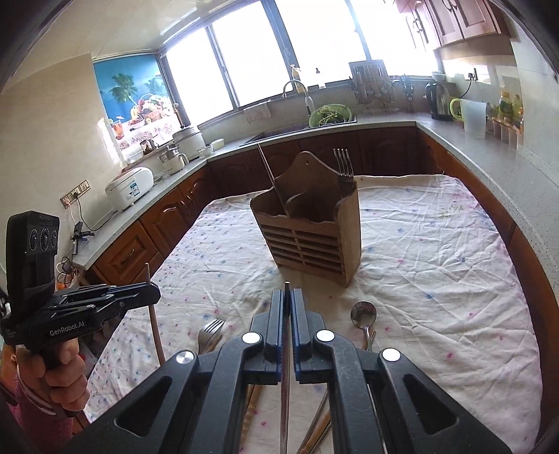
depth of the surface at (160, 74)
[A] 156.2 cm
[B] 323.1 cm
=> A
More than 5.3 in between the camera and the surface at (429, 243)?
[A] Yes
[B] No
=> A
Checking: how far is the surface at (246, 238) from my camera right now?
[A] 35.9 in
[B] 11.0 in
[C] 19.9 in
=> C
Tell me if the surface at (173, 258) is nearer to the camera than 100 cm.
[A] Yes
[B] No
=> A
